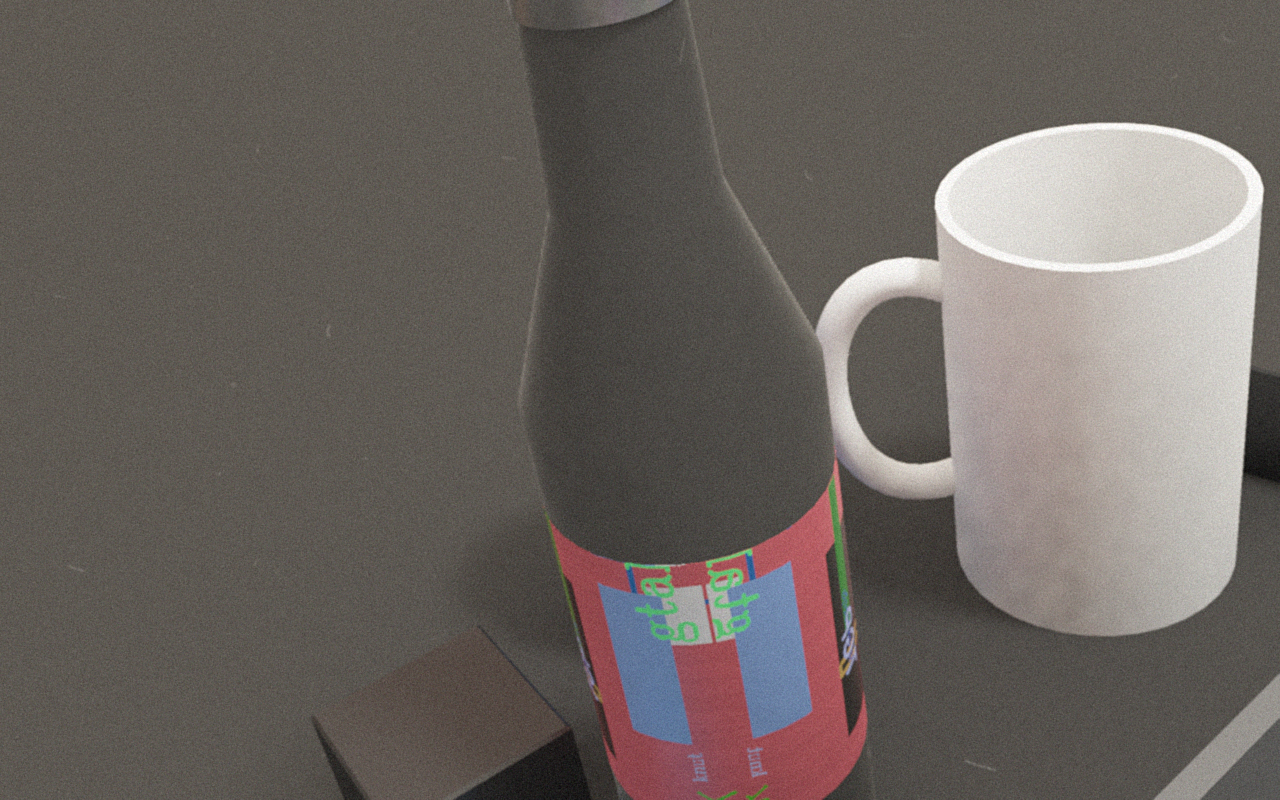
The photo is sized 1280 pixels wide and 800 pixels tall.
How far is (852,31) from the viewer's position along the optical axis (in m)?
0.785

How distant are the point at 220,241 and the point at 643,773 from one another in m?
0.458

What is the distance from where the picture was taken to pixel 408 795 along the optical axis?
1.092 feet

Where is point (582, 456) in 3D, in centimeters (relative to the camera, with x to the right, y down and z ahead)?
(-1.0, 1.0, 26.9)

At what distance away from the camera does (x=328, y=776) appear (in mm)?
407

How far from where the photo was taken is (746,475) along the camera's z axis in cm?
26.9

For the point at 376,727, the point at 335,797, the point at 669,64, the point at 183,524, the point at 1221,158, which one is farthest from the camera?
the point at 183,524

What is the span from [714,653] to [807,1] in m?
0.613

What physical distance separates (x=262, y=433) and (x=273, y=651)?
12.5 centimetres

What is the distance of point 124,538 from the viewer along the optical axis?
51.5 centimetres

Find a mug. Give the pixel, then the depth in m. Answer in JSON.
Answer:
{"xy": [1082, 371], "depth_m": 0.355}

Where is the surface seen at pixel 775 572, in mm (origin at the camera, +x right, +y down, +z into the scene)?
(26, 33, 283)

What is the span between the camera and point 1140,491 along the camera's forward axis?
1.224 ft

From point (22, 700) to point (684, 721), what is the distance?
251 mm

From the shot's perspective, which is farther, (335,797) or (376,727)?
(335,797)

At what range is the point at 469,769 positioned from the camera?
336 mm

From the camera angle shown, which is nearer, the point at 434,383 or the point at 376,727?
the point at 376,727

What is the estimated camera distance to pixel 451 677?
362mm
